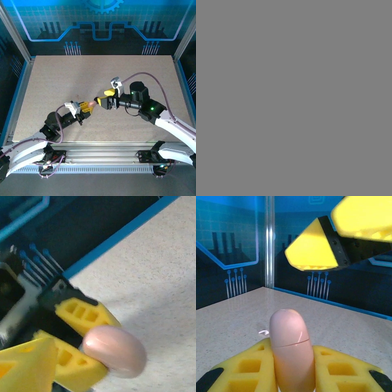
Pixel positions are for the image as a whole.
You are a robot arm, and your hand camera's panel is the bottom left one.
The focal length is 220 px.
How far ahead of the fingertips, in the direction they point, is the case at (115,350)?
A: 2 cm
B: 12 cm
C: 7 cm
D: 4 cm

D: 4 cm

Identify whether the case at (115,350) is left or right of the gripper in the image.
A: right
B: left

B: left

